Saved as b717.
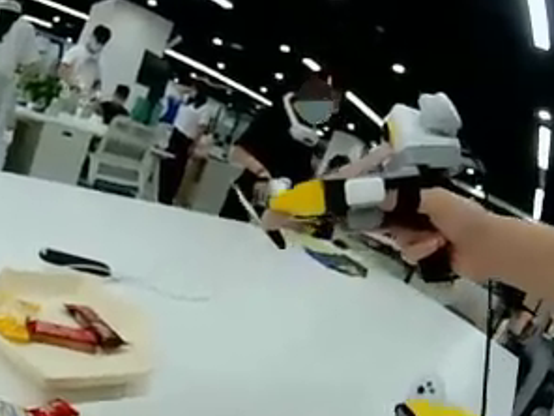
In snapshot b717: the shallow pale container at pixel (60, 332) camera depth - 1.2 ft
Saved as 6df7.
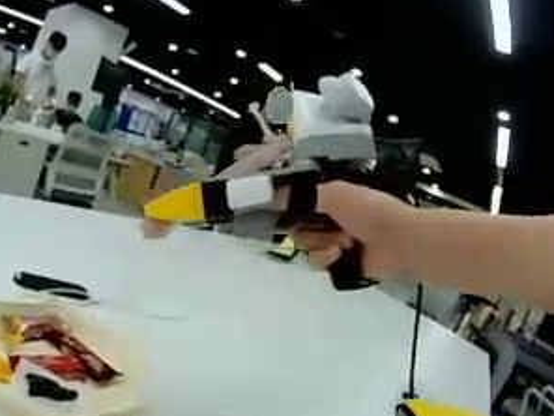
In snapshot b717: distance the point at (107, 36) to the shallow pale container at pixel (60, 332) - 13.3 ft
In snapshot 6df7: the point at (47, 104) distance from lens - 11.2 ft
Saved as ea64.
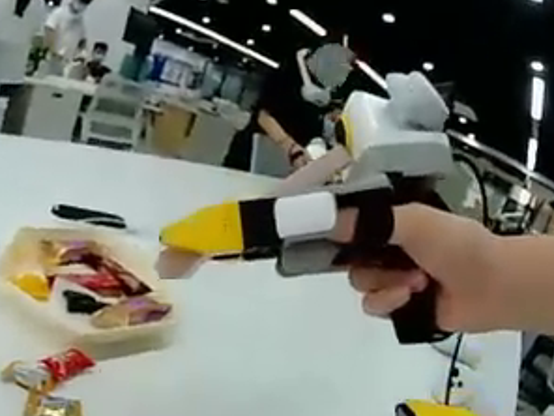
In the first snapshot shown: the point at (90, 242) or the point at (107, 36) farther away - The point at (107, 36)
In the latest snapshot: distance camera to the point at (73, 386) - 0.9 ft
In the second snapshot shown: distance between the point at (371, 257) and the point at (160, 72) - 18.7 ft
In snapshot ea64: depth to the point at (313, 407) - 1.2 ft
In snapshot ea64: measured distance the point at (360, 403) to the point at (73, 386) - 1.0 ft
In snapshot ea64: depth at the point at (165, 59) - 17.1 ft
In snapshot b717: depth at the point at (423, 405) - 0.3 ft
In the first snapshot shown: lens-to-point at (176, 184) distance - 15.2 ft
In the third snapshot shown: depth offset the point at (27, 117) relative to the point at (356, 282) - 6.7 ft
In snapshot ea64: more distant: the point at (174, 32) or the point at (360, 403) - The point at (174, 32)
